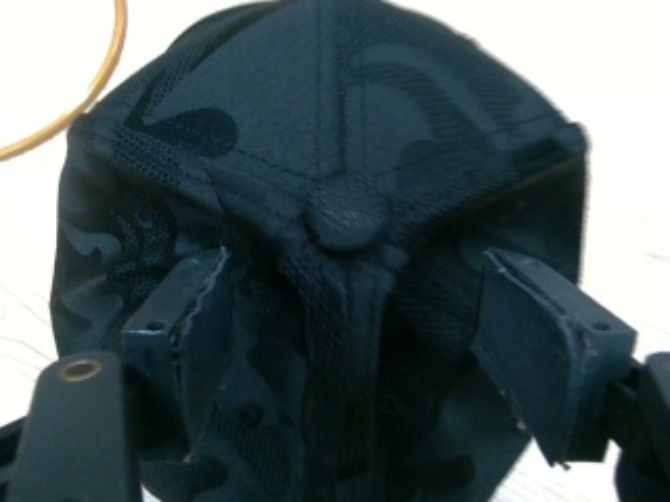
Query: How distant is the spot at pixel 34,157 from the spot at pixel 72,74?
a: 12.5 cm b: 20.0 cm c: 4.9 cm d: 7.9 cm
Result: c
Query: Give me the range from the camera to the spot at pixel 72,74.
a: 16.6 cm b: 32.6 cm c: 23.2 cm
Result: c
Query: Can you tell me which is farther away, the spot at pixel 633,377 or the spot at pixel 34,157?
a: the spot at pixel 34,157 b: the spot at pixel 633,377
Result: a
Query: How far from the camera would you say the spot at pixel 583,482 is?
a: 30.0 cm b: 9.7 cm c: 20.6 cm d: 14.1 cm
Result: c
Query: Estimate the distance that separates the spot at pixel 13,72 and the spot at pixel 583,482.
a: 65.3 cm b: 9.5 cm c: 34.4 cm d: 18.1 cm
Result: c
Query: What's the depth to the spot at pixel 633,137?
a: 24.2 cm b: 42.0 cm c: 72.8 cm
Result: a
